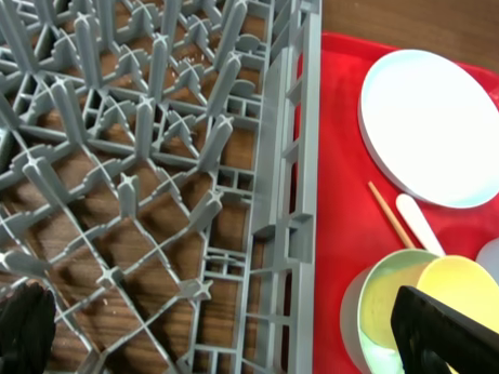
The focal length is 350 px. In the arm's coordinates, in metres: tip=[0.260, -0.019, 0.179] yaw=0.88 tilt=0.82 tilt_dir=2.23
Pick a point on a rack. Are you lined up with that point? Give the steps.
Rack: pixel (147, 147)
Where the gripper would land if it went straight down: (166, 304)
Offset right in the picture ≈ -0.023 m
Offset up in the picture ≈ 0.114 m
Picture right, in the arm's axes = (cos(yaw), sin(yaw)) = (cos(0.88), sin(0.88)) = (0.637, 0.771)
Picture up, in the arm's axes = (-sin(yaw), cos(yaw)) = (-0.771, 0.637)
Move = offset right · picture right + offset up · picture up = -0.023 · (0.637, 0.771) + 0.114 · (-0.771, 0.637) = (-0.103, 0.055) m
New position = tip + move = (0.260, -0.019) + (-0.103, 0.055) = (0.157, 0.036) m
Length of the move = √((-0.103)² + 0.055²) = 0.117 m
Lined up (within 0.02 m)? 0.117 ≥ 0.02, so no
